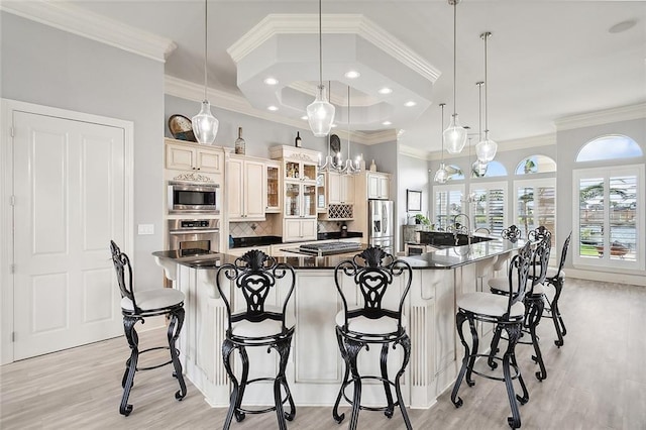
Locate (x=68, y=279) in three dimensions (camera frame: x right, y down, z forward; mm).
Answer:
(-2519, 634, 3246)

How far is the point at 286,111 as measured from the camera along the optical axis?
4.46m

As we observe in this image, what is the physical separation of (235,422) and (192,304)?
0.97 meters

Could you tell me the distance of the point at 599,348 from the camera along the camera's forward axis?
3307 mm

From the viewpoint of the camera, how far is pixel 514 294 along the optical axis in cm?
244

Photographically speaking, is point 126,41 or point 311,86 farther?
point 311,86

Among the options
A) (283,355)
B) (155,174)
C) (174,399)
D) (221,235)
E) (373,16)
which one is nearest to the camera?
(283,355)

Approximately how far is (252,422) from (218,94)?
14.8 feet

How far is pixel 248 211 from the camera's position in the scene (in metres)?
5.20

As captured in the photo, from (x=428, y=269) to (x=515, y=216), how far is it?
7.75m

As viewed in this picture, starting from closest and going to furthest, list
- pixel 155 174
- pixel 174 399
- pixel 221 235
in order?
pixel 174 399
pixel 155 174
pixel 221 235

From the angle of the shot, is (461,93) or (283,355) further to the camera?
(461,93)

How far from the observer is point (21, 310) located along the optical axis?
9.85 feet

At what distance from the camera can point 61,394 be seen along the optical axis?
248 centimetres

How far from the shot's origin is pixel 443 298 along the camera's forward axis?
8.41ft

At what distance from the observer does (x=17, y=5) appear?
2.95m

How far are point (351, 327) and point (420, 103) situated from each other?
3.22 m

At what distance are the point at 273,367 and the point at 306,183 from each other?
402 cm

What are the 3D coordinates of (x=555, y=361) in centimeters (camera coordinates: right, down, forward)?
(215, 136, 303)

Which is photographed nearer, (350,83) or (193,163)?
(350,83)

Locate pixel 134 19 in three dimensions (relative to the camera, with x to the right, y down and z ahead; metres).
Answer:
(-1.90, -1.97, 3.31)

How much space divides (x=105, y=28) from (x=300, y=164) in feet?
10.8

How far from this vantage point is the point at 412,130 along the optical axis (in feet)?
24.5
